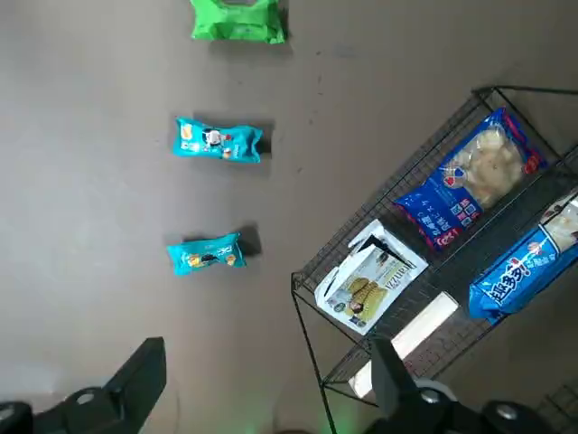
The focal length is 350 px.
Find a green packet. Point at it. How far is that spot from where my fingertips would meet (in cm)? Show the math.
Where the fingertips would meet: pixel (271, 341), depth ≈ 15.6 cm
Green packet: pixel (256, 22), depth ≈ 46.2 cm
Ahead = object depth − fingertip depth = 46.2 − 15.6 = 30.6 cm
Right of the fingertips ≈ -3.7 cm
Down from the fingertips ≈ -31.6 cm
Straight-line distance = √(ahead² + right² + down²) = √(30.6² + (-3.7)² + (-31.6)²) = 44.1 cm
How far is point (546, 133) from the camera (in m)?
0.519
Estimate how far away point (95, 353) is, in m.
0.634
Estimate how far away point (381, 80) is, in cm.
50.7
